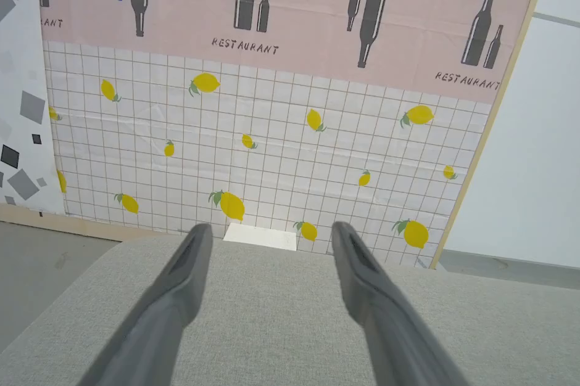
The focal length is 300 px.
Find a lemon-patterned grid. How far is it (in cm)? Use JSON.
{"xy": [292, 168], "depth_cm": 92.5}
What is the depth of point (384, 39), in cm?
77.3
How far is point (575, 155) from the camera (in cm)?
98.2
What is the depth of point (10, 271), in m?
0.917
